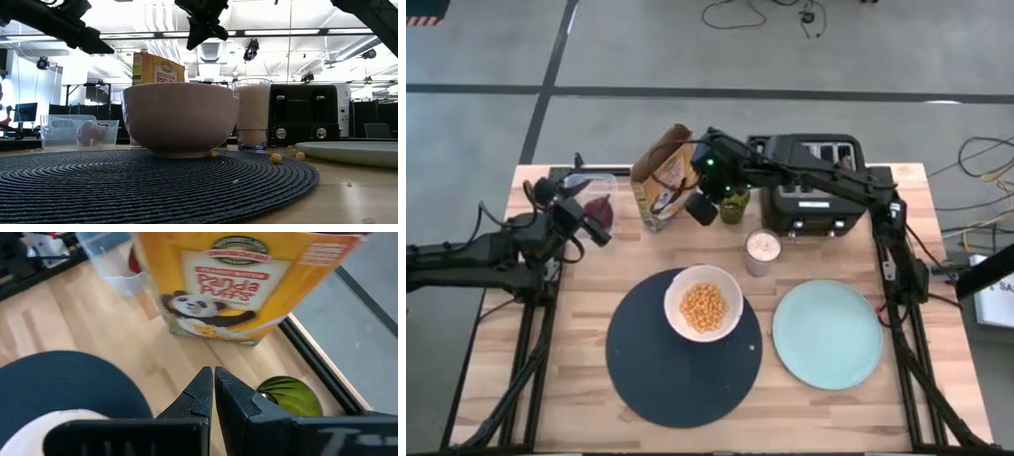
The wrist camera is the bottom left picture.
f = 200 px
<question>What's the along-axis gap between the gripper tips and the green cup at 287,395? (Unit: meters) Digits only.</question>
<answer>0.119</answer>
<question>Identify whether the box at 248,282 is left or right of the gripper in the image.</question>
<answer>right</answer>
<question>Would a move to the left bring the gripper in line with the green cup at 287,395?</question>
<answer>No.</answer>
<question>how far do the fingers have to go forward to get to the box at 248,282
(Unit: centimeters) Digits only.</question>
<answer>11.0</answer>
